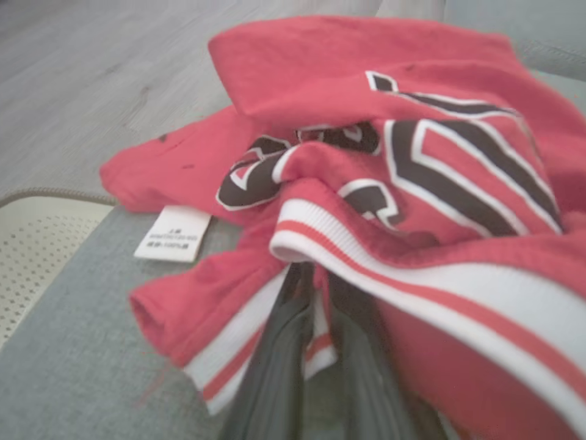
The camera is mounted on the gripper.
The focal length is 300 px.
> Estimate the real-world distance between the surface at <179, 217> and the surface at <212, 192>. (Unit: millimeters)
19 millimeters.
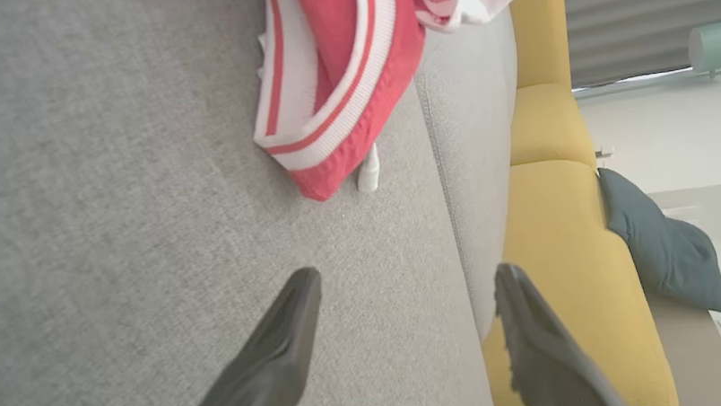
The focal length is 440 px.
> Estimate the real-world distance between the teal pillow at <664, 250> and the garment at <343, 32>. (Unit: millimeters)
1360 millimeters.
